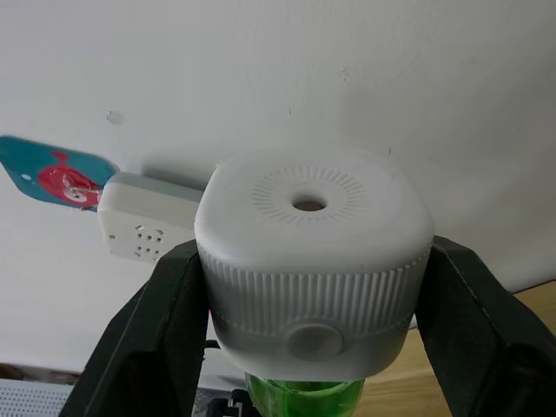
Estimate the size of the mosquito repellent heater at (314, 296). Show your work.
Real size: about 6.3 cm
Opposite edges: (314, 151), (314, 380)
Apparent size = 380 - 151 = 229 px
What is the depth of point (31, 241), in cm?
32.4
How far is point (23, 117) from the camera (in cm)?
20.1
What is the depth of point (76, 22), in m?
0.154
